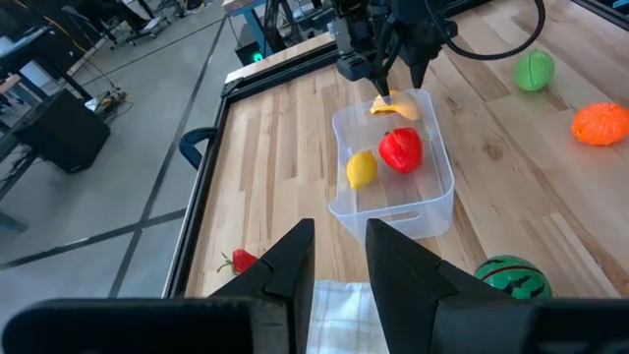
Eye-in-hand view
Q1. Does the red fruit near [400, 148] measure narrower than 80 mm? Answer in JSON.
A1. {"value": true}

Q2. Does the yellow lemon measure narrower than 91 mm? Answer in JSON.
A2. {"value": true}

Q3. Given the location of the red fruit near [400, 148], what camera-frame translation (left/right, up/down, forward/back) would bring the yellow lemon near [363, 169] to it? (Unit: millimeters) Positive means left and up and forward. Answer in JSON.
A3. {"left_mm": -48, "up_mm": 28, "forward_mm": -26}

